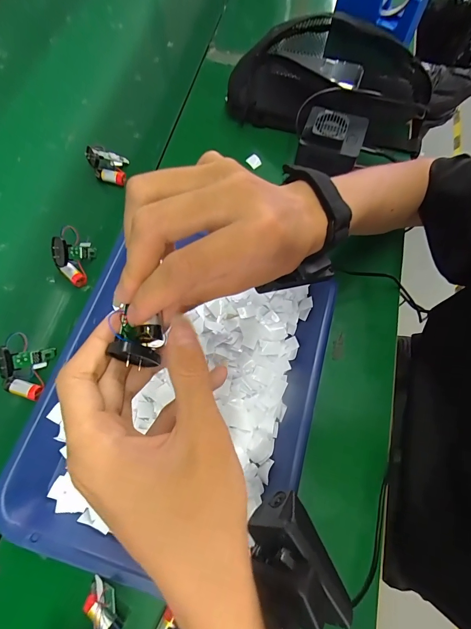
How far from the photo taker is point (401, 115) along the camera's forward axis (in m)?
0.437

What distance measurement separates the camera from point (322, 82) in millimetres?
400

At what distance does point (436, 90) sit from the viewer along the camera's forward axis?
859 millimetres

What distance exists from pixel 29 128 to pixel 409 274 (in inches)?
24.53

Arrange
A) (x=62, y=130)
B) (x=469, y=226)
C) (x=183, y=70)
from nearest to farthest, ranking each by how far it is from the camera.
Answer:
(x=469, y=226) → (x=62, y=130) → (x=183, y=70)

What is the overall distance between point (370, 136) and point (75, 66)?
1.594 feet

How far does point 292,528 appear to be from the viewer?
0.518ft

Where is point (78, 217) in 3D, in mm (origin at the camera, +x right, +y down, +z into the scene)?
(-208, -127, 415)

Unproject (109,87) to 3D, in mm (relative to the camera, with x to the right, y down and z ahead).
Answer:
(-202, -363, 513)

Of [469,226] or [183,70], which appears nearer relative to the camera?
[469,226]

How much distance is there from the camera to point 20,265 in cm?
38.5

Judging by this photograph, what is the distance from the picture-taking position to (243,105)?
0.461m

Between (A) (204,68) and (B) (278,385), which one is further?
(A) (204,68)

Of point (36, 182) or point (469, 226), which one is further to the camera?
point (36, 182)

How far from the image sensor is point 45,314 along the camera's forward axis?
0.370 m

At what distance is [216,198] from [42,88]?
21.69 inches

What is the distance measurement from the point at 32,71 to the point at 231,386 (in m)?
0.597

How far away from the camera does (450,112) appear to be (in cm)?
95.7

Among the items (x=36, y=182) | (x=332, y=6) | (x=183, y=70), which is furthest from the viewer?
(x=332, y=6)

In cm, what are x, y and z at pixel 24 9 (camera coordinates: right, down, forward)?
(-36.8, -53.1, 56.3)

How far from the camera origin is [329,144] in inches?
15.48

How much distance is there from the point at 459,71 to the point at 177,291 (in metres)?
1.156

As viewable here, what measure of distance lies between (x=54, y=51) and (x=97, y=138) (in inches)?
8.33
